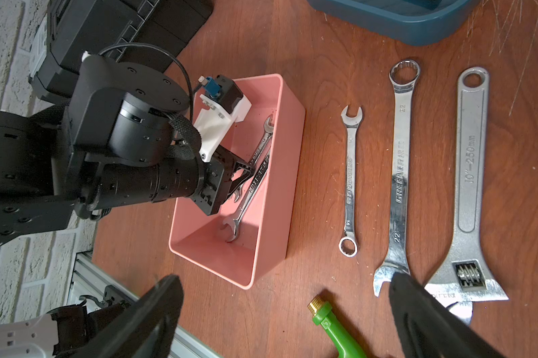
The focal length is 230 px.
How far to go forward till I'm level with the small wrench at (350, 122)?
The small wrench at (350, 122): 22.5 centimeters.
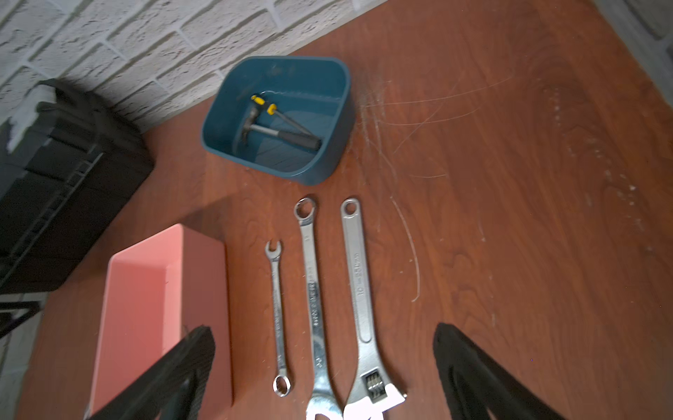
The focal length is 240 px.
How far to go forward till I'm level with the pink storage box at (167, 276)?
The pink storage box at (167, 276): 24.5 centimeters.
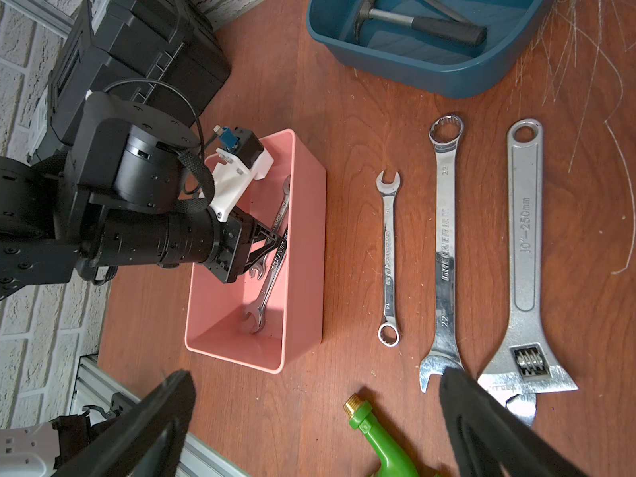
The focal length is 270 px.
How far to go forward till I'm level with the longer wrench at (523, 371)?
The longer wrench at (523, 371): 8.4 centimeters.
